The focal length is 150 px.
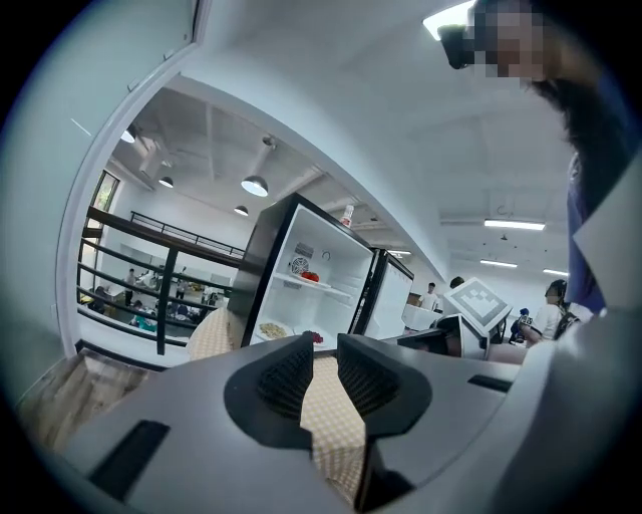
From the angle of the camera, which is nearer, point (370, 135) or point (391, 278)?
point (391, 278)

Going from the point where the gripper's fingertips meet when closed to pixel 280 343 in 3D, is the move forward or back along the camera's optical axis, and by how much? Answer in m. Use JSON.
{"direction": "back", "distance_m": 0.025}

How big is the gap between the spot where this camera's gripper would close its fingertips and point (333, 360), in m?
0.56

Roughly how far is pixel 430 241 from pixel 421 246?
2.113ft

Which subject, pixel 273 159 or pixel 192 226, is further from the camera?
pixel 192 226

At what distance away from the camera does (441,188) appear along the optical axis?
2.67 meters

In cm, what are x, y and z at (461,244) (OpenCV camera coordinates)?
(467.8, -47.8, 405.1)

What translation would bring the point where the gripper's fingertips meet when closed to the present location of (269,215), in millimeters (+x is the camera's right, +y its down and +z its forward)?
(-184, -195, 361)

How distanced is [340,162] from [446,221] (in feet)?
12.37

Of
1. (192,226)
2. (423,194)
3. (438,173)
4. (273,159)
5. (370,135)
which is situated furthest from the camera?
(192,226)

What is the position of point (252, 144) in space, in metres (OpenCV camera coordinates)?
(-1.587, -2.573, 2.743)

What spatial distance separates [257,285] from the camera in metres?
0.35

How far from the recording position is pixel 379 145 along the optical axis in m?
1.83

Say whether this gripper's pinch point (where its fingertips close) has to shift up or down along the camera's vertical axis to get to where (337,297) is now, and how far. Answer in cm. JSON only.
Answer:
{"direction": "down", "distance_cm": 12.4}

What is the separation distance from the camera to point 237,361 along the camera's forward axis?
0.196 feet

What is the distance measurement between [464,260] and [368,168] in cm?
583.9

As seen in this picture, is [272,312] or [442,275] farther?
[442,275]

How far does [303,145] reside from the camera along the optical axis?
1.26 m

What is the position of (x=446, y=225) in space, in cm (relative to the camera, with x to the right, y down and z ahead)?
(352.2, -94.8, 356.8)

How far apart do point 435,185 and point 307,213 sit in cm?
368.3

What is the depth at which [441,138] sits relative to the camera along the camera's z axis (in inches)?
67.21

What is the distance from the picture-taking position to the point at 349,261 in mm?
682

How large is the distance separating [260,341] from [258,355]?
422mm

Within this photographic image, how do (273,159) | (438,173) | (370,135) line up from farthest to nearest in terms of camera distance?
(273,159) → (438,173) → (370,135)

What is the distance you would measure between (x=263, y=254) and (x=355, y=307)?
415mm

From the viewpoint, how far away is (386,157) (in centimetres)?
194.4

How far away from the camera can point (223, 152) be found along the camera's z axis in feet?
9.75
